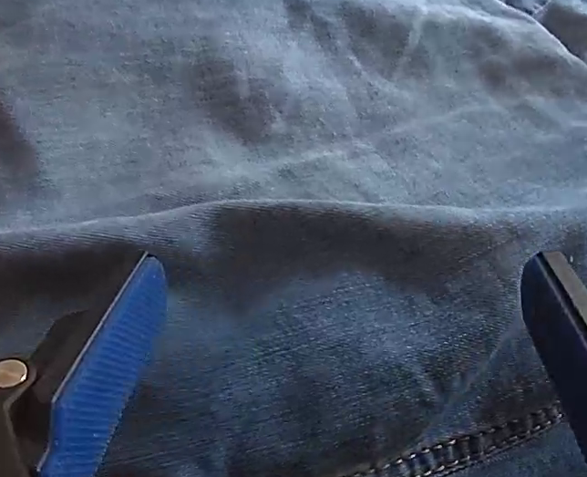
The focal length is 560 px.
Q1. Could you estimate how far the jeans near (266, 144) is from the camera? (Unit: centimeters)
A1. Roughly 16.4 cm.

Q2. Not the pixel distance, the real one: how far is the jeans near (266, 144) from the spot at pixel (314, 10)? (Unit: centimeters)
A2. Roughly 6.2 cm.

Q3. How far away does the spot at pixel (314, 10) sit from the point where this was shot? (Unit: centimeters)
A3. Roughly 19.2 cm.

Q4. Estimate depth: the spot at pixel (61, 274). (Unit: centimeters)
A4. Roughly 12.9 cm.

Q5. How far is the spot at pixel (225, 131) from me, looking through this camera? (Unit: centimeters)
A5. Roughly 16.2 cm.

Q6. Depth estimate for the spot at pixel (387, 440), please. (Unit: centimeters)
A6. Roughly 12.5 cm.

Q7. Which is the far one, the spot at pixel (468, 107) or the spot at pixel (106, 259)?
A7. The spot at pixel (468, 107).

